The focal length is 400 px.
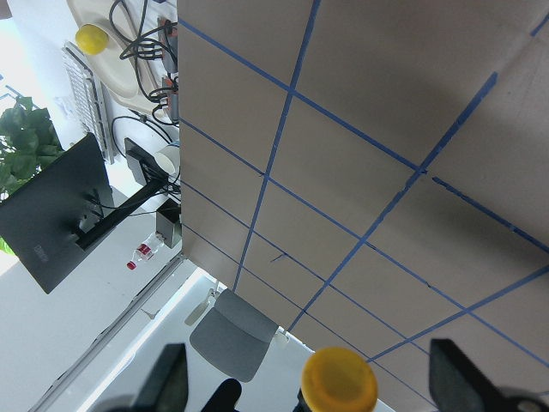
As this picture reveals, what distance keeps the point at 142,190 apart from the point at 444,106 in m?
0.961

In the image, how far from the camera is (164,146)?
3.760 ft

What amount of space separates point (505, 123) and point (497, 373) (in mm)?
635

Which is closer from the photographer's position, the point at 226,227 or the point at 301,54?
the point at 301,54

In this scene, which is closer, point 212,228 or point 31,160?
point 212,228

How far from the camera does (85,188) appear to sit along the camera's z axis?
3.647 feet

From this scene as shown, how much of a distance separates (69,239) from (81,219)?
0.223 ft

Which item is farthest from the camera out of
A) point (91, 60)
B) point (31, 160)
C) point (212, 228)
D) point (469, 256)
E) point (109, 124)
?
point (31, 160)

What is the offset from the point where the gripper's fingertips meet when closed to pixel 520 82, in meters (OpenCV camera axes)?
(0.266, -0.200, 0.291)

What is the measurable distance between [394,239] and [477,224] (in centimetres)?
16.4

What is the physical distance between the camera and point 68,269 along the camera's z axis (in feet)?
4.119

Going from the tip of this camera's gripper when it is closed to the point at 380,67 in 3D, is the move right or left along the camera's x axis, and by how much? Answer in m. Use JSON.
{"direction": "right", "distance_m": 0.128}

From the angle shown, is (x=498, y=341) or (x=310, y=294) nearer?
(x=498, y=341)

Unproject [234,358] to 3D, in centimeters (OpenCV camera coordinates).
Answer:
(-20.9, 77.2, 204.0)

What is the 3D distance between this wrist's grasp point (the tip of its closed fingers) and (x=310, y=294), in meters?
0.974

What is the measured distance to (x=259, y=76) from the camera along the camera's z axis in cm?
65.8

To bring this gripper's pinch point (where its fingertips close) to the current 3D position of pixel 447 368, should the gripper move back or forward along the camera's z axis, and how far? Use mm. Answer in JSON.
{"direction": "back", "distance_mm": 30}

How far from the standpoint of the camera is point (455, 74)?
1.591 ft

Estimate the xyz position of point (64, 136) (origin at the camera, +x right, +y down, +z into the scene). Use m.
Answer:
(-0.819, -0.274, 1.546)

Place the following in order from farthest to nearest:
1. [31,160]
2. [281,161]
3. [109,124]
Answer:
[31,160], [109,124], [281,161]

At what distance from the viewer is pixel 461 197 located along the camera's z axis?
1.988 feet

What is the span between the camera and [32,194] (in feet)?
3.102

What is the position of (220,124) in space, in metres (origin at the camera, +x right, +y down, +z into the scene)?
(-0.111, -0.167, 0.800)

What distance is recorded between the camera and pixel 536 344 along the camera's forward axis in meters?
0.742

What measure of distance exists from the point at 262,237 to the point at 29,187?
56.3cm

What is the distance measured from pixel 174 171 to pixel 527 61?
834 millimetres

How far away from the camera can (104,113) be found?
120.3 cm
